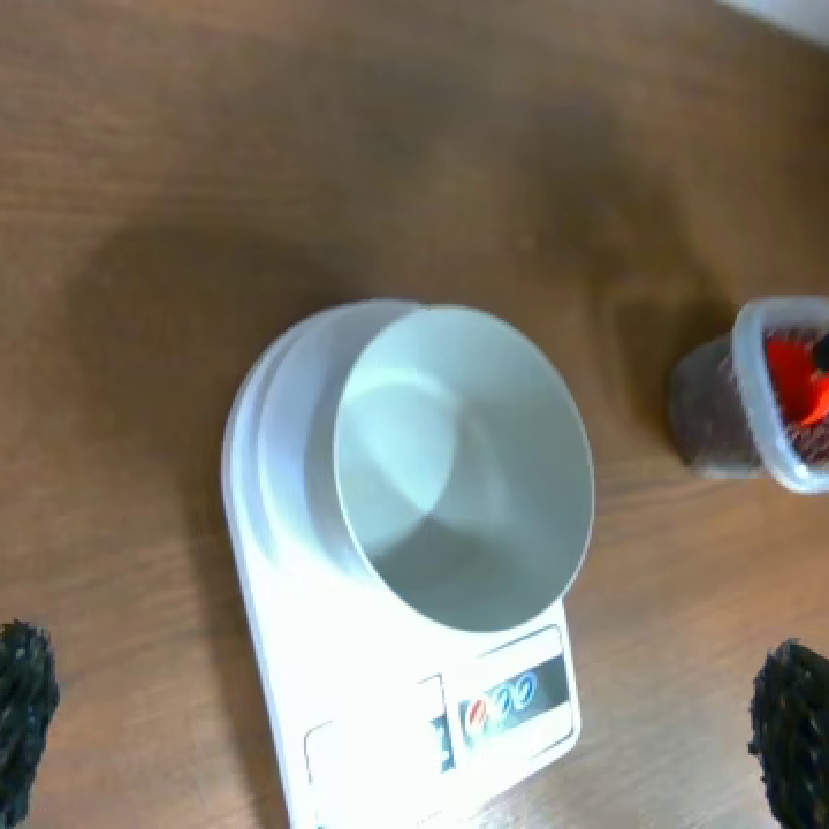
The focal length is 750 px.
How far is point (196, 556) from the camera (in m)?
0.290
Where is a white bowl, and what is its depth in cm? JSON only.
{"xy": [466, 475], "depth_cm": 32.1}
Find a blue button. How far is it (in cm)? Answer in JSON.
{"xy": [526, 680], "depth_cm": 34.3}
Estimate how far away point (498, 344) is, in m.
0.298
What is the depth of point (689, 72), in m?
0.609
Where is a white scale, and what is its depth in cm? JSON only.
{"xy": [424, 712], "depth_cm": 30.8}
